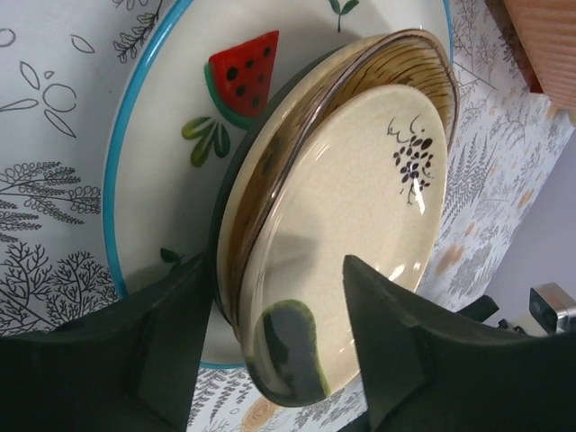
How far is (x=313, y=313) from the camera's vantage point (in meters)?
0.176

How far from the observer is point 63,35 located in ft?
0.306

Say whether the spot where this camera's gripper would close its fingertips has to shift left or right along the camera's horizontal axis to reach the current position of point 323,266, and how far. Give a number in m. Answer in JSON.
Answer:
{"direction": "right", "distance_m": 0.023}

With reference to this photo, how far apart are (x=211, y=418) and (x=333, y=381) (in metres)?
0.093

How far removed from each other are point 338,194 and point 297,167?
0.192 feet

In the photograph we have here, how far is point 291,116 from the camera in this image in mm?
110

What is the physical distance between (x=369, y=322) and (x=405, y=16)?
0.154 m

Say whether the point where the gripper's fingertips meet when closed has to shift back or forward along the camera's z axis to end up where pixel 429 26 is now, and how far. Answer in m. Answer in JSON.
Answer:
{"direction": "forward", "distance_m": 0.043}

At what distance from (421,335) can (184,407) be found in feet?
0.247

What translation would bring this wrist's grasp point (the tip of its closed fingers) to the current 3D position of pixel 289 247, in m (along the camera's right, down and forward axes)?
(0.005, -0.006, 0.003)

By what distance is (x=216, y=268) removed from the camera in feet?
0.433

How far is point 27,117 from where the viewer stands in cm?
9.6

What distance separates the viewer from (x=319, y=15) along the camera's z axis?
0.138 metres

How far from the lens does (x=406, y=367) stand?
7.3 cm

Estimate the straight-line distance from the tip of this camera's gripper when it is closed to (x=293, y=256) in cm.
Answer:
1.1

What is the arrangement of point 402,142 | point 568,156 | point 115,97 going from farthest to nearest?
point 568,156 → point 402,142 → point 115,97

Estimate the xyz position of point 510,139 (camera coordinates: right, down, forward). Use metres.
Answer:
(0.266, -0.093, 0.404)

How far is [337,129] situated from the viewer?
124 mm

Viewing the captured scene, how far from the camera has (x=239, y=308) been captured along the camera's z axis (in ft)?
0.394

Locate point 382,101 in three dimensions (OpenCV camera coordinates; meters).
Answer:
(0.039, -0.045, 0.135)

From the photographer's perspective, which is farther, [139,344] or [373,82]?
[373,82]

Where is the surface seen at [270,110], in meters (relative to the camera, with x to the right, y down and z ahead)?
(-0.004, -0.037, 0.121)

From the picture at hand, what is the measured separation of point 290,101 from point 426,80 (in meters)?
0.076

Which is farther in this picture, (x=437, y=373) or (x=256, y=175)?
(x=256, y=175)

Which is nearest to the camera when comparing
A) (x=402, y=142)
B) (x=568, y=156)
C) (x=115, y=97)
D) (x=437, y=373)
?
(x=437, y=373)

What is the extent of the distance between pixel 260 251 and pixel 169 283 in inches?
1.14
